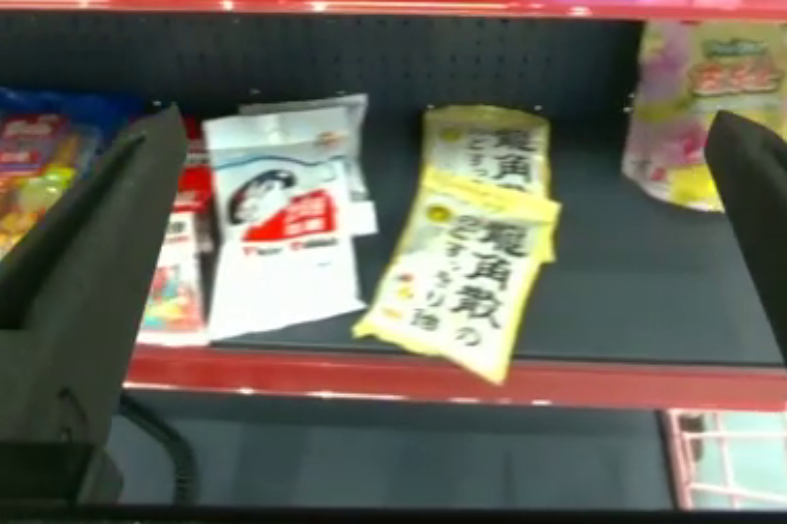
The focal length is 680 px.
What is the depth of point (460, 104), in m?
0.76
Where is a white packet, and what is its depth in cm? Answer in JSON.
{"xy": [284, 278], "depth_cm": 61.0}
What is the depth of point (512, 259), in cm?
61.8
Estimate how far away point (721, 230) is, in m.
0.66
